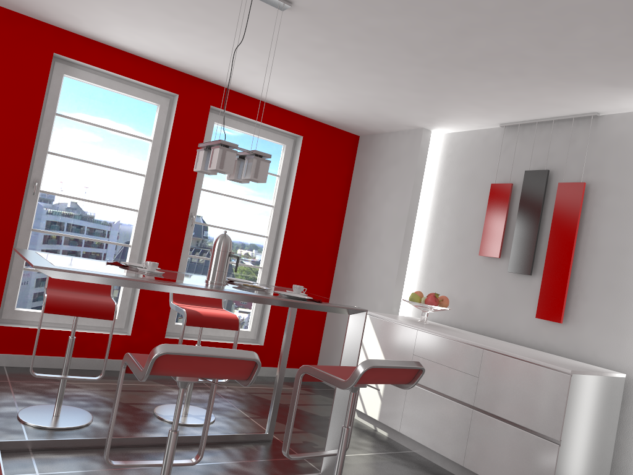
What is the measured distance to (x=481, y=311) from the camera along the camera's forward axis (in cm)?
443

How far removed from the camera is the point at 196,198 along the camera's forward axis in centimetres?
500

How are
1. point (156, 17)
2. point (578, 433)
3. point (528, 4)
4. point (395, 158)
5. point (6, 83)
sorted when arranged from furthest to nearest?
1. point (395, 158)
2. point (6, 83)
3. point (156, 17)
4. point (578, 433)
5. point (528, 4)

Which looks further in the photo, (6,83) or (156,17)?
(6,83)

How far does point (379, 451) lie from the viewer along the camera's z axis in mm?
3797

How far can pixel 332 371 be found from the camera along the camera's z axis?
2.47 m

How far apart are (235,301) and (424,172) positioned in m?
2.21

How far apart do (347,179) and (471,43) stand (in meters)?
2.76

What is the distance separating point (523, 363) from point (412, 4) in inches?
84.4

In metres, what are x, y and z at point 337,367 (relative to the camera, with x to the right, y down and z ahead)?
(0.10, 0.61, 2.59)

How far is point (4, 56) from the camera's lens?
3996 millimetres

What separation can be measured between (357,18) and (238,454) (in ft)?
8.60

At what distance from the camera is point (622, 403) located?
3.44 m

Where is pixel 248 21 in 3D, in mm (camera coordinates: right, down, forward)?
(-421, -1344, 3410)

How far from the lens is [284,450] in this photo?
255 centimetres

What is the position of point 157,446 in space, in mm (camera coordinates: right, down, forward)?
(-910, 1201, 3146)

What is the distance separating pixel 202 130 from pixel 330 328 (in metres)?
2.36

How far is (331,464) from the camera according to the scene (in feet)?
9.99

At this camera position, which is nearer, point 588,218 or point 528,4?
point 528,4

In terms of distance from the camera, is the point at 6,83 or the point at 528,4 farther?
the point at 6,83

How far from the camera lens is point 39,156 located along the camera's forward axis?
4.27 meters

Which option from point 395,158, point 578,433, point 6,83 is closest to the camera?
point 578,433

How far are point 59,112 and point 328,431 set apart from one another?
10.5ft
